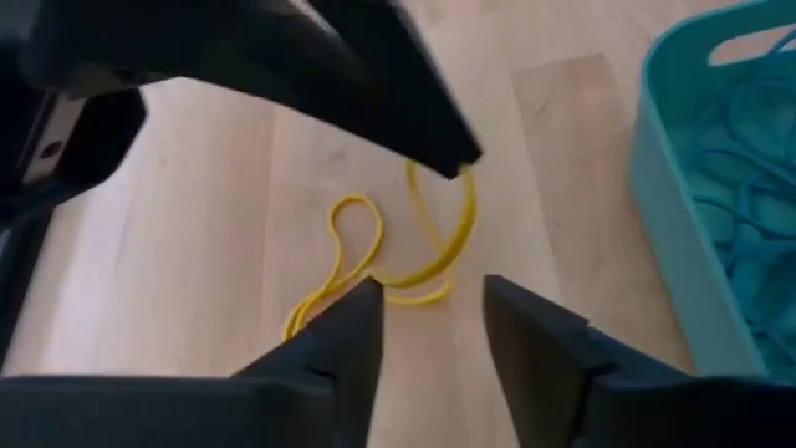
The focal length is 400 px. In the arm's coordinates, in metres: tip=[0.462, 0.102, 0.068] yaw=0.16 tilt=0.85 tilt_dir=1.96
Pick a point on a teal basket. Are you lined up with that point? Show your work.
Teal basket: pixel (684, 82)
Spot straight below the gripper: (467, 345)
Offset right in the picture ≈ 0.093 m
Offset up in the picture ≈ 0.084 m
Picture right, in the arm's axes = (cos(yaw), sin(yaw)) = (cos(0.16), sin(0.16)) = (0.987, 0.159)
Picture up, in the arm's axes = (-sin(yaw), cos(yaw)) = (-0.159, 0.987)
Move = offset right × picture right + offset up × picture up = 0.093 × (0.987, 0.159) + 0.084 × (-0.159, 0.987) = (0.078, 0.098) m
New position = tip + move = (0.462, 0.102) + (0.078, 0.098) = (0.540, 0.200) m
Length of the move = √(0.078² + 0.098²) = 0.125 m
Lined up (within 0.02 m)? 0.125 ≥ 0.02, so no
